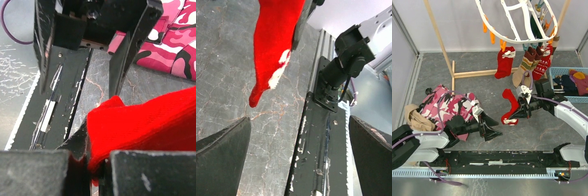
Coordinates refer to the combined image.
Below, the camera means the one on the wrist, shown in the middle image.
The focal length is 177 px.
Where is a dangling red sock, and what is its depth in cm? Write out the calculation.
Position in the image: (274, 37)
Opposite edges: (253, 50), (290, 55)
Apparent size = √((290 − 253)² + (55 − 50)²) = 37 px
Real size ≈ 2.8 cm
Distance from the camera = focal length × real size / apparent size = 177 × 2.8 / 37 = 13.4 cm
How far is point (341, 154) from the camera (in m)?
0.356
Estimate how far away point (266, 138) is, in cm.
28.5
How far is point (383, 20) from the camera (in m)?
0.348
